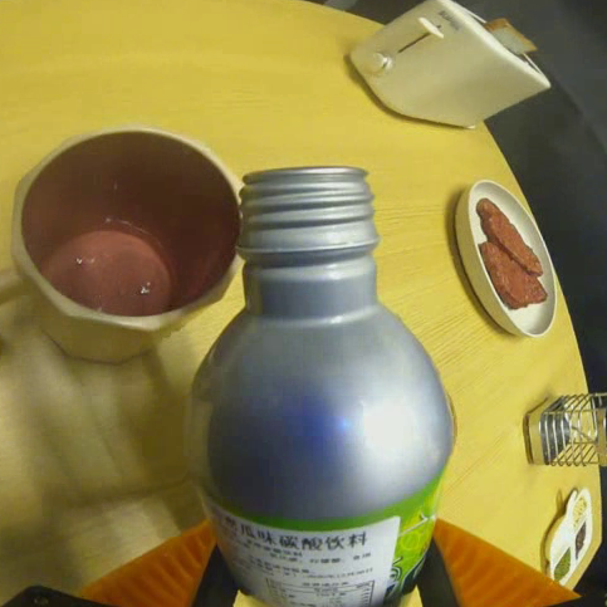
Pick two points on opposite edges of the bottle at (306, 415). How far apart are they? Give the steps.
Real size ≈ 5.5 cm
Opposite edges: (193, 453), (438, 372)
Size in pixels = sqrt((438 - 193)^2 + (453 - 372)^2) = 258 px
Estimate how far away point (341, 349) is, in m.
0.076
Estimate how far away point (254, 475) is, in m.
0.073
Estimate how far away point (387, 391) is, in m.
0.076
